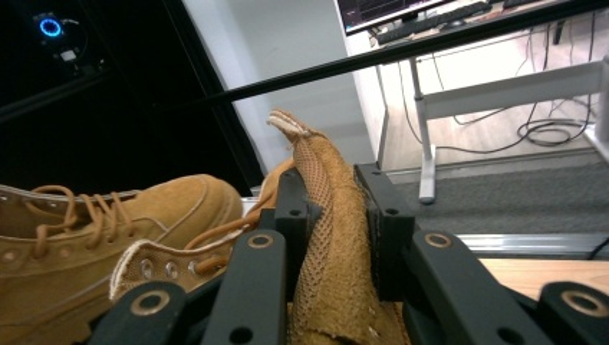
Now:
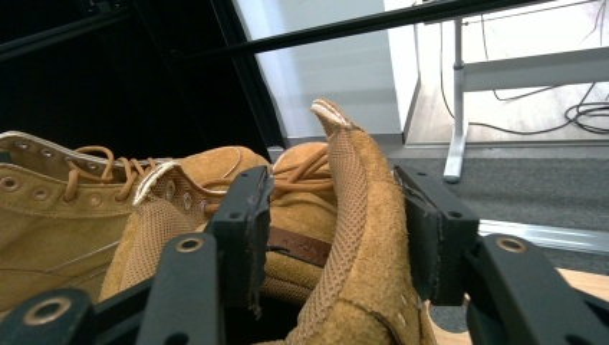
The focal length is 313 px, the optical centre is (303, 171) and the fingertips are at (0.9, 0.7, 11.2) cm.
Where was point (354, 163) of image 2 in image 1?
[317, 170]
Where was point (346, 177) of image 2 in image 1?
[311, 187]
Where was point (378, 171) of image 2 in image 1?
[342, 177]
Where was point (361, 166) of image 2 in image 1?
[324, 172]
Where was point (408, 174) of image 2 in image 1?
[363, 173]
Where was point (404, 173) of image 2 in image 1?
[360, 173]
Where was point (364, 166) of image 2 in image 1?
[327, 171]
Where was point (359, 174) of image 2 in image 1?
[324, 182]
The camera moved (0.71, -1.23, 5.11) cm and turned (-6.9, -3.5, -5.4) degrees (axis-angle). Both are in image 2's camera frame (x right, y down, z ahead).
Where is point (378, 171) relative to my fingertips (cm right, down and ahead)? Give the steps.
Match in image 1: (342, 177)
Lens distortion: small
Without the rotation = (342, 177) rotated by (6.9, 3.5, 5.4) degrees = (363, 144)
Disparity in y = 144 - 171 = -27 px
Pixels from centre = 144 - 171 = -27 px
Depth = (focal length * move down - pixels from centre * move ahead) / disparity = (313 * (-1.23) - (-27) * 5.11) / (-27) = (-384.99 - (-137.97)) / (-27) = -247.02 / (-27) = 9.1 cm
Right of the camera = (x - centre x) * depth / focal length = (378 - 303) * 9.1 / 313 = 2.2 cm
Down from the camera = (y - centre y) * depth / focal length = (171 - 171) * 9.1 / 313 = 0.0 cm
Offset = (right, down, depth) - fingertips = (2.2, 0.0, 9.1) - (0.9, 0.7, 11.2) = (1.3, -0.7, -2.1) cm
If I closed now, would that point be between the fingertips? maybe
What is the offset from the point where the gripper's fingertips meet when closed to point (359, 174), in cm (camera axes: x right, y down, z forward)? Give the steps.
Match in image 1: (324, 182)
Lens distortion: small
Without the rotation = (324, 182) rotated by (6.9, 3.5, 5.4) degrees = (344, 147)
Disparity in y = 147 - 174 = -27 px
Pixels from centre = 147 - 171 = -24 px
Depth = (focal length * move down - pixels from centre * move ahead) / disparity = (313 * (-1.23) - (-24) * 5.11) / (-27) = (-384.99 - (-122.64)) / (-27) = -262.35 / (-27) = 9.7 cm
Right of the camera = (x - centre x) * depth / focal length = (359 - 303) * 9.7 / 313 = 1.7 cm
Down from the camera = (y - centre y) * depth / focal length = (174 - 171) * 9.7 / 313 = 0.1 cm
Offset = (right, down, depth) - fingertips = (1.7, 0.1, 9.7) - (0.9, 0.7, 11.2) = (0.8, -0.6, -1.5) cm
If I closed now, would that point be between the fingertips? maybe
